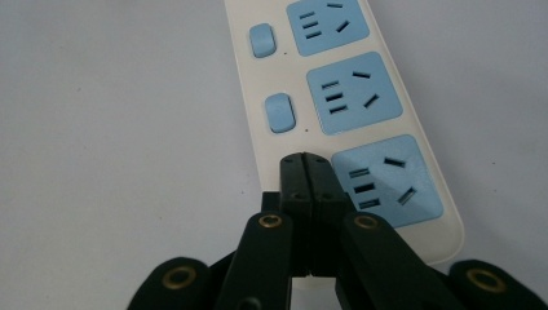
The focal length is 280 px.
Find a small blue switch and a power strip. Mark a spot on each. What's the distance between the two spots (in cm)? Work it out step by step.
Small blue switch: pixel (261, 36), depth ~ 13.9 cm
Power strip: pixel (330, 109), depth ~ 12.2 cm
Offset across the image ~ 4.9 cm
Depth offset = 13.9 - 12.2 = 1.7 cm
Straight-line distance = sqrt(offset across the image**2 + depth offset**2) = sqrt(4.9**2 + 1.7**2) = 5.2 cm
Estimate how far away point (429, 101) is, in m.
0.145
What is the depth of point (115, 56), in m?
0.199
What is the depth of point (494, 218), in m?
0.124
